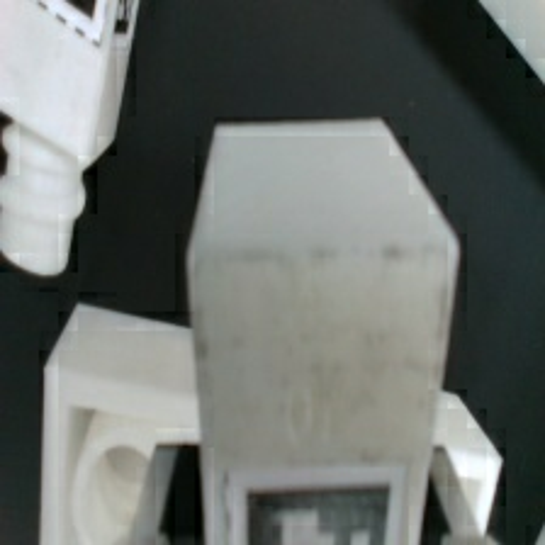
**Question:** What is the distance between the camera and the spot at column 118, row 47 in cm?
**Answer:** About 12.7 centimeters.

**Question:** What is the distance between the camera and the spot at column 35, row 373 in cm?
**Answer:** About 14.7 centimeters.

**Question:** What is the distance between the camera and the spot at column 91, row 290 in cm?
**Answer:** About 14.5 centimeters.

